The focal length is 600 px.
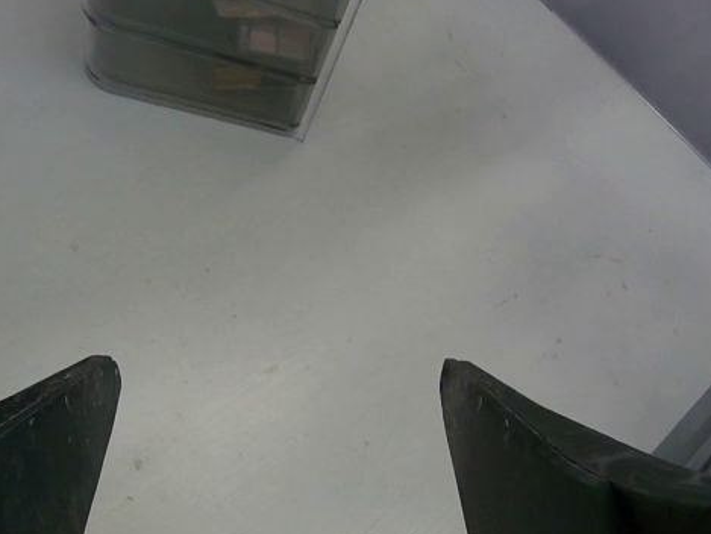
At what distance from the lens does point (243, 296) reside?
0.406 metres

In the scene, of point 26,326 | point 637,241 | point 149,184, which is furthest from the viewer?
point 637,241

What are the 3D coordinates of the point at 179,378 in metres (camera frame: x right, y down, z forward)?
(-0.110, 0.070, 0.361)

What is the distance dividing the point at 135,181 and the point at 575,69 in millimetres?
499

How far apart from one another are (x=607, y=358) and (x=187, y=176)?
0.359 m

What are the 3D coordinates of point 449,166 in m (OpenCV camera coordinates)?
(0.081, -0.088, 0.540)

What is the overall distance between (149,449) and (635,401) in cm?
37.0

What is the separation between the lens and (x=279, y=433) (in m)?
0.367

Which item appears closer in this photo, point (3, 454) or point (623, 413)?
point (3, 454)

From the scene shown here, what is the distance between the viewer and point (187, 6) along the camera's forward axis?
391mm

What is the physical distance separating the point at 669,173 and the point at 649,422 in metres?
0.290

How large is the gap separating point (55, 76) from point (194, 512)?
1.108ft

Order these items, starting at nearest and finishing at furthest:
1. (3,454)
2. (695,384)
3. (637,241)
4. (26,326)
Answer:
1. (3,454)
2. (26,326)
3. (695,384)
4. (637,241)

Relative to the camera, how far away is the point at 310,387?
15.33 inches

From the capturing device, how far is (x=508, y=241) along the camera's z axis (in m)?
0.518

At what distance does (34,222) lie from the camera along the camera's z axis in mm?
378

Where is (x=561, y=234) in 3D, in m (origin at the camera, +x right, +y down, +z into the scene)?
(0.180, -0.028, 0.545)

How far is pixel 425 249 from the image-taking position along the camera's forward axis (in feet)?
1.584

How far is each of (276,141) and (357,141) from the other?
0.072 m

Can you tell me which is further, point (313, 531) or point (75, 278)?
point (75, 278)

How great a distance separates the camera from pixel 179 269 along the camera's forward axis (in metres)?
0.399

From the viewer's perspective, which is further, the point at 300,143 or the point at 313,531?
the point at 300,143

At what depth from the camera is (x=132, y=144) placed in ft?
1.428
